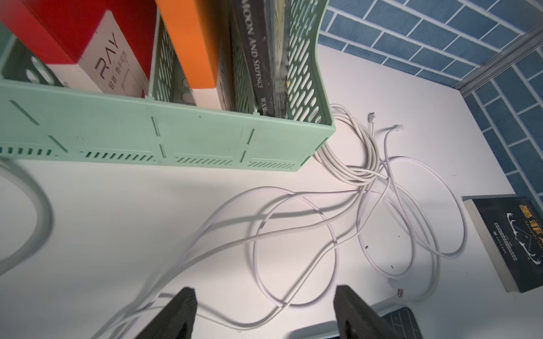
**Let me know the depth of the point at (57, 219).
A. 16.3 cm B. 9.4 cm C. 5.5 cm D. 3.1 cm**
A

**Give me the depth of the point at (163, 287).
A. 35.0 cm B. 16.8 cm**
B

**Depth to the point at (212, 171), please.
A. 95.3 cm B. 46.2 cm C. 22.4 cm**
C

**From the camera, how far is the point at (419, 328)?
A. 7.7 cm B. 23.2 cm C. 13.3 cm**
B

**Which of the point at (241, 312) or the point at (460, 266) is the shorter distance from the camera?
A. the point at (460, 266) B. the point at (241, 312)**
B

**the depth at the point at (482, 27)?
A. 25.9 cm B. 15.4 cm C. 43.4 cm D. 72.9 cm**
C

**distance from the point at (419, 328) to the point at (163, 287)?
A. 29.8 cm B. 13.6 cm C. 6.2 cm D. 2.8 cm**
A

